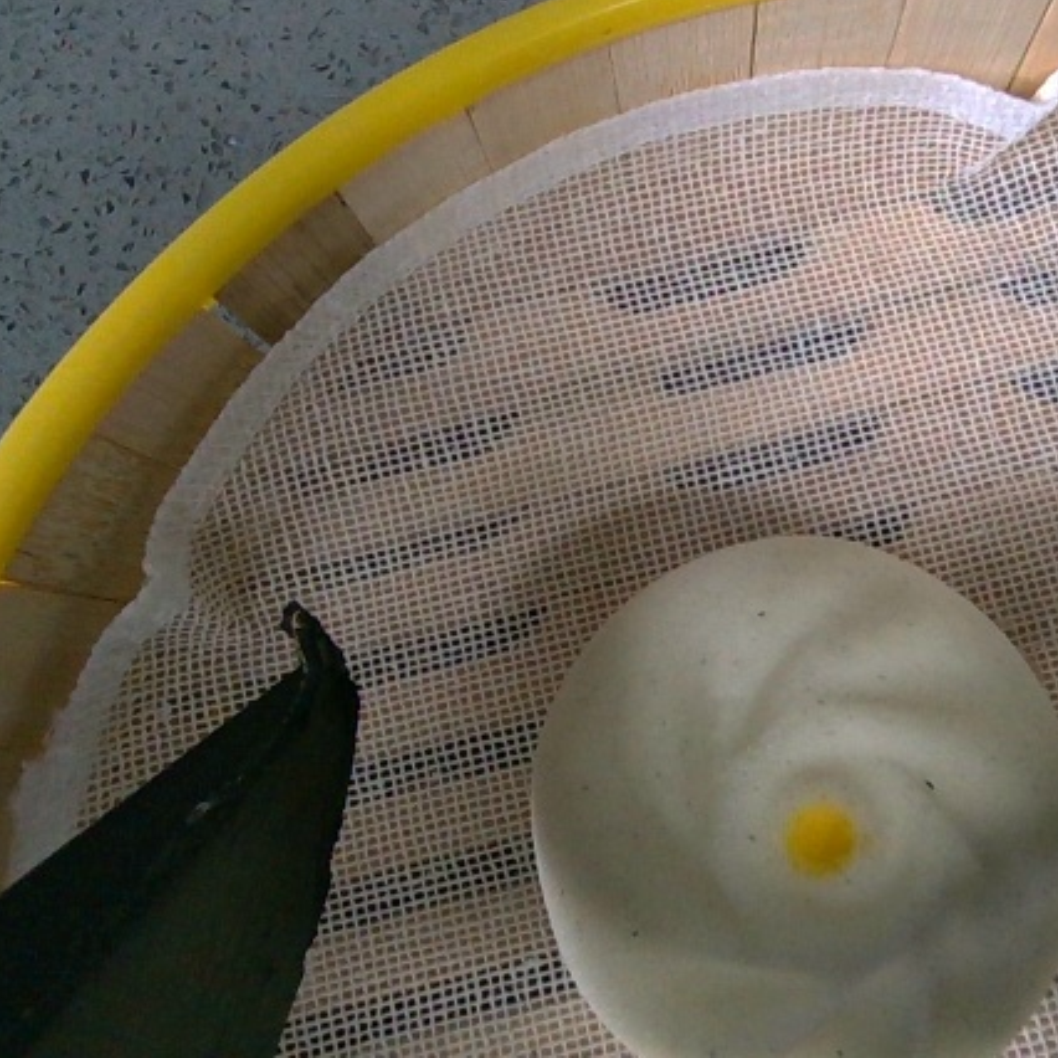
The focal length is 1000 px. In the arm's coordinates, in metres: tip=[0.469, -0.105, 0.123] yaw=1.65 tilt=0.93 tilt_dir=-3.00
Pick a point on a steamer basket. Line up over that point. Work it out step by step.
Steamer basket: pixel (997, 1)
Spot straight below the gripper: (753, 685)
Error right in the picture ~ 0.029 m
Error up in the picture ~ 0.074 m
Picture right, in the arm's axes = (cos(yaw), sin(yaw)) = (cos(1.65), sin(1.65)) = (-0.079, 0.997)
Picture up, in the arm's axes = (-sin(yaw), cos(yaw)) = (-0.997, -0.079)
Move = error right * picture right + error up * picture up = 0.029 * (-0.079, 0.997) + 0.074 * (-0.997, -0.079) = (-0.076, 0.023) m
Target = tip + move = (0.469, -0.105) + (-0.076, 0.023) = (0.393, -0.082) m
Length of the move = sqrt((-0.076)**2 + 0.023**2) = 0.079 m
Lined up before moving (within 0.02 m)? 0.079 >= 0.02, so no
